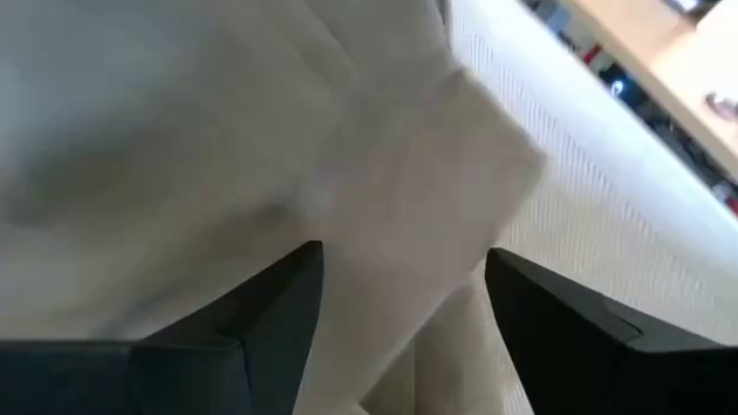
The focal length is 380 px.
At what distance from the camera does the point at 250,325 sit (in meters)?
0.063

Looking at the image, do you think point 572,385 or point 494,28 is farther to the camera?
point 494,28

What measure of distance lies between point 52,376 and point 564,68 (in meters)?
0.238

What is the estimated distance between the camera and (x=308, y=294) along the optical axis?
0.092 meters

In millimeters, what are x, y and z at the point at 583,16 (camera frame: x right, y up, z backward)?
(415, 368, -730)

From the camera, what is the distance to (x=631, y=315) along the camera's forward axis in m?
0.067

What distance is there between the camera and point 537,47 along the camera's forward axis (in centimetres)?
21.0

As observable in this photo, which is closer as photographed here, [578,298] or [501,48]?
[578,298]

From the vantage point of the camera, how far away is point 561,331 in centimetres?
7.1

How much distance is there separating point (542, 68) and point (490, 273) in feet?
0.509

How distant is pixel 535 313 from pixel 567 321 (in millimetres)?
11

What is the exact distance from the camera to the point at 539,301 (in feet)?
0.257

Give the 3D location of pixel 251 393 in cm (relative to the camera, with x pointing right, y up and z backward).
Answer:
(-1.9, -3.1, -6.3)

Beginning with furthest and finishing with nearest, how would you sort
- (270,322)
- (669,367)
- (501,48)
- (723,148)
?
(723,148), (501,48), (270,322), (669,367)

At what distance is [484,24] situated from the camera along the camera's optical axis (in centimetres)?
21.6

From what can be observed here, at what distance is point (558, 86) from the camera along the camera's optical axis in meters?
0.208

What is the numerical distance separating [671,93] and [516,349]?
76.5cm

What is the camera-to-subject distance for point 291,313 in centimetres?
8.0

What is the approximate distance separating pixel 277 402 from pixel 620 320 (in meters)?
0.065

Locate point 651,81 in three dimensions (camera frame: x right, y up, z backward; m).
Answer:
(0.497, 0.221, -0.664)

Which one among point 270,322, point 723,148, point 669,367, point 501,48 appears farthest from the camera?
point 723,148

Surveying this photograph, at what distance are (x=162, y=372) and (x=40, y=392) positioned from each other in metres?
0.011

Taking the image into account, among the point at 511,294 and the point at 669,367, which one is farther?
the point at 511,294
